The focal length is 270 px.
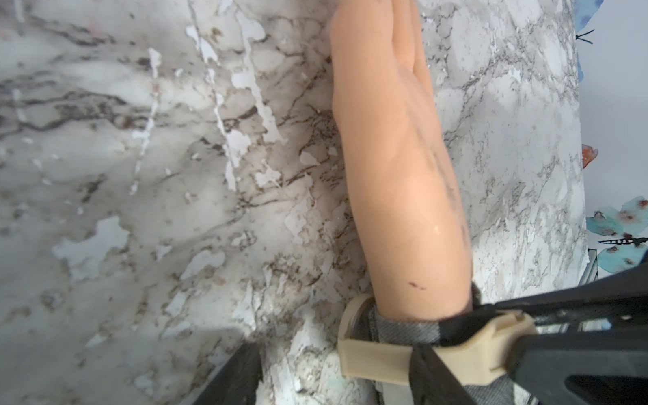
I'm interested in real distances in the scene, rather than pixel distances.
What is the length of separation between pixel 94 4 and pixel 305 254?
9.5 centimetres

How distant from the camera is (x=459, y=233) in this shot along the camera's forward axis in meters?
0.095

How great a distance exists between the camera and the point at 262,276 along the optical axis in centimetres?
10.2

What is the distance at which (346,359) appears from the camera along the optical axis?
0.106 meters

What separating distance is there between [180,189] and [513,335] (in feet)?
0.387

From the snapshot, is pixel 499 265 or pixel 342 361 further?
pixel 499 265

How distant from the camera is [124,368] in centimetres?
7.8

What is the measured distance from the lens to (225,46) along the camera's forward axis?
9.3 centimetres

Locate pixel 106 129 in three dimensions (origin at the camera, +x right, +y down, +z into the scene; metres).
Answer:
(-0.058, -0.018, 0.075)

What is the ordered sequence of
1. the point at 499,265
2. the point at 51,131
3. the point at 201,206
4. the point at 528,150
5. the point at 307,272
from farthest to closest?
the point at 528,150, the point at 499,265, the point at 307,272, the point at 201,206, the point at 51,131

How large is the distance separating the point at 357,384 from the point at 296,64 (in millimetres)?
139

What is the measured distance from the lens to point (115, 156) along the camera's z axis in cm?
7.6

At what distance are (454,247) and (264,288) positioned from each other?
0.069 metres

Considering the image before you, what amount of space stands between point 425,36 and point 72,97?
0.172 meters

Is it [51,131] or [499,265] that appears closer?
[51,131]

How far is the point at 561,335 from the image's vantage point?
88mm

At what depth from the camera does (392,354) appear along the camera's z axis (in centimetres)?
9.6

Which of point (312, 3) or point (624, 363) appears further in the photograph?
point (312, 3)

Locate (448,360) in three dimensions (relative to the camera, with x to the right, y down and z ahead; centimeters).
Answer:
(4.1, 4.9, 8.9)

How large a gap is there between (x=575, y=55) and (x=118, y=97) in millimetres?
599

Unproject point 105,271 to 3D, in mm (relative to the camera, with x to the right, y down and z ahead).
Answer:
(-58, 17, 75)

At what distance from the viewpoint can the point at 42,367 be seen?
0.068 m

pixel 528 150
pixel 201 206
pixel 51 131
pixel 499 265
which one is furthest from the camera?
pixel 528 150
